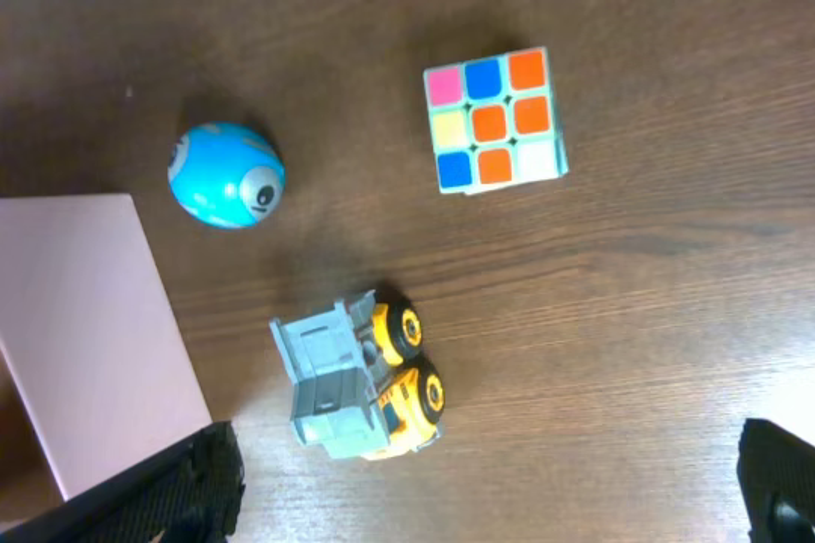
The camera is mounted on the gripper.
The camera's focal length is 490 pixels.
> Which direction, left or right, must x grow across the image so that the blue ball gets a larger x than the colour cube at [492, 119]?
left
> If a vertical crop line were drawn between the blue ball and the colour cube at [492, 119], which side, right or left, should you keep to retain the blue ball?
left
